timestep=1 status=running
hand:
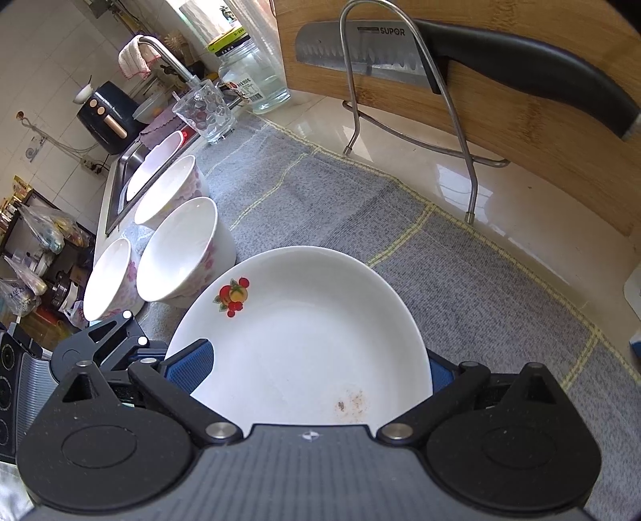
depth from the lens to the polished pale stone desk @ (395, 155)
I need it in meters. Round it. 0.25 meters or so.
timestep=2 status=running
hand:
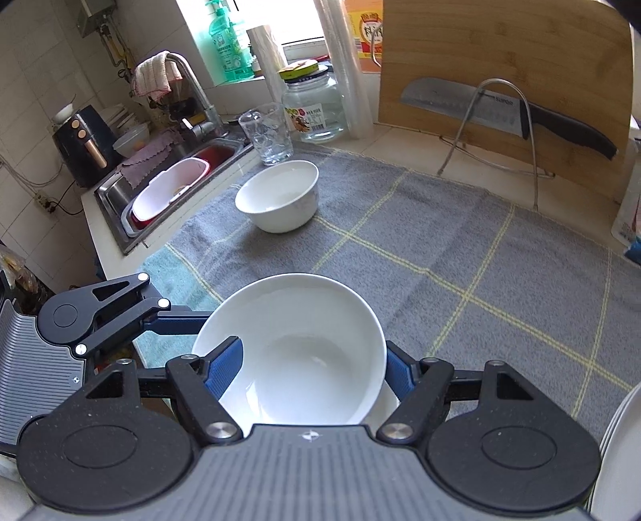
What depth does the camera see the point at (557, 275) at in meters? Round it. Maybe 0.23 meters.
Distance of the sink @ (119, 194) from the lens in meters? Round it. It's about 0.88 meters away.
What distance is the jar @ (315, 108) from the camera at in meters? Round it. It's 0.47 meters away.
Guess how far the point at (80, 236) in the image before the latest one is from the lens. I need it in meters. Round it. Around 1.50 meters.
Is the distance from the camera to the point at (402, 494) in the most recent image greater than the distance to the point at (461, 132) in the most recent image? no
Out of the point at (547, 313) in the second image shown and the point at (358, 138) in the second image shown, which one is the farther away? The point at (358, 138) in the second image shown, it's more distant.
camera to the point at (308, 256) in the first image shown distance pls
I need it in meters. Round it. It's about 0.16 meters away.
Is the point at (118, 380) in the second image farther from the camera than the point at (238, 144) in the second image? no
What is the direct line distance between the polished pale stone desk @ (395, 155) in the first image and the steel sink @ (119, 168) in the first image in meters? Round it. 1.04 meters
